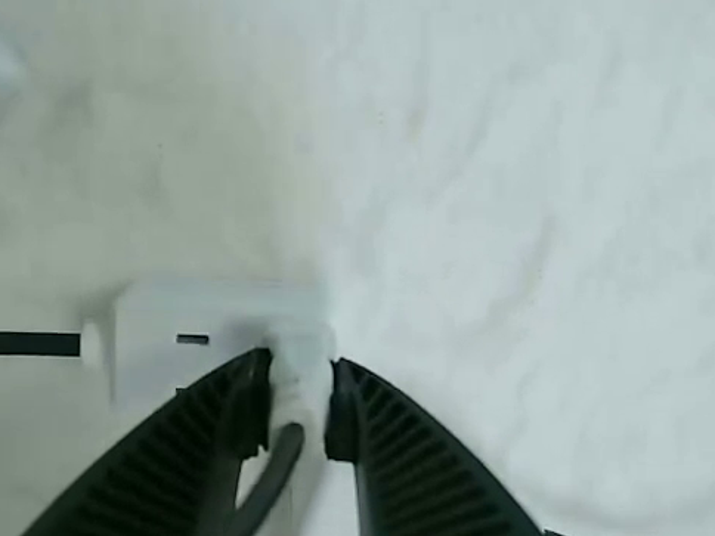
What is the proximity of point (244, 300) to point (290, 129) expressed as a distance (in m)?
0.041

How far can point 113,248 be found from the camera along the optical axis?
153 millimetres

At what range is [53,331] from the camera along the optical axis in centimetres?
15.4

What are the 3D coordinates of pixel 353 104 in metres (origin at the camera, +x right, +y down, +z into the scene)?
(-0.001, -0.037, 0.154)

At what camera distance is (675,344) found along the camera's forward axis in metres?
0.167

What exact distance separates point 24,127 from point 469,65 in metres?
0.101

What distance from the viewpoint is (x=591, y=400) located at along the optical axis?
0.167 meters

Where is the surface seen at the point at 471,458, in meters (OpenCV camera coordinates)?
(0.017, 0.029, 0.103)

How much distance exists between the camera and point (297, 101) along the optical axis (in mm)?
153

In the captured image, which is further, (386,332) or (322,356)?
(386,332)

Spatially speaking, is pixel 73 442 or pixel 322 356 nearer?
pixel 322 356

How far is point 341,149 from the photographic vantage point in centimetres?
15.5

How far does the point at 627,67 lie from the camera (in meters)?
0.158

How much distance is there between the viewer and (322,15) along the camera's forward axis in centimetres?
15.1

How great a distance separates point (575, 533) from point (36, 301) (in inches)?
5.66

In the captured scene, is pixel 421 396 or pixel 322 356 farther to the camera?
pixel 421 396

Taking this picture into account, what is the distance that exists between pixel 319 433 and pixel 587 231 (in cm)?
8.3
